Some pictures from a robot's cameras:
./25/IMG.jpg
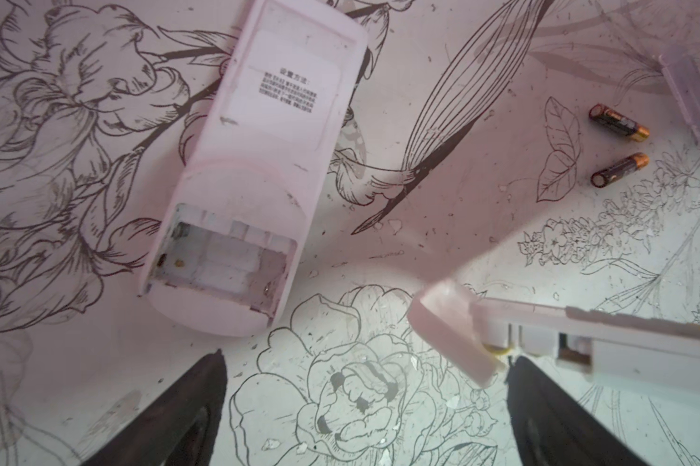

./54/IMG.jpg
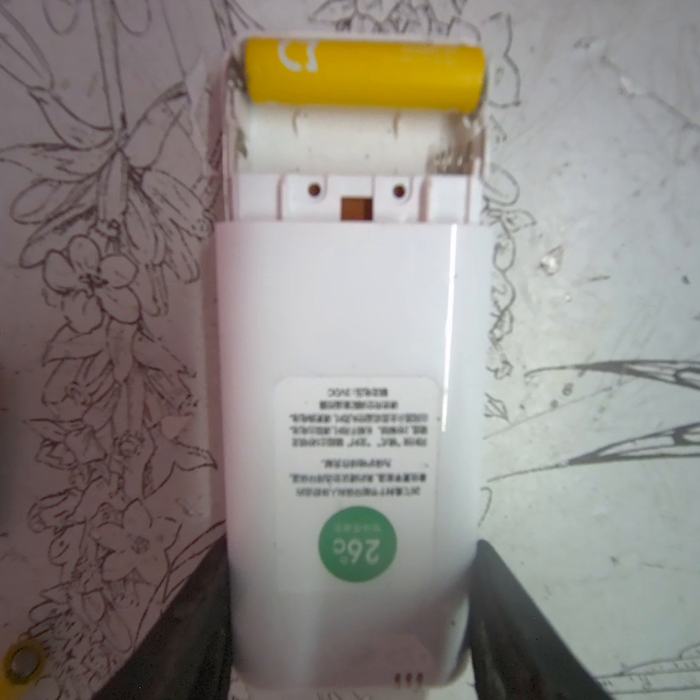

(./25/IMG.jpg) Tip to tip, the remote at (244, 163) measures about 14.6 cm.
